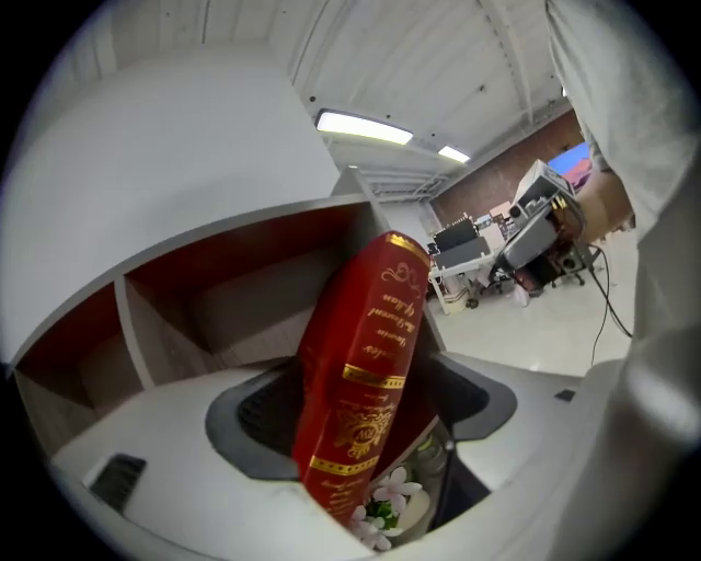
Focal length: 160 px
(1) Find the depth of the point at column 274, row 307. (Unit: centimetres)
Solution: The camera is 22.0 centimetres from the point at column 274, row 307.
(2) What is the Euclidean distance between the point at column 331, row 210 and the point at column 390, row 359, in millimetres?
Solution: Approximately 144 millimetres.
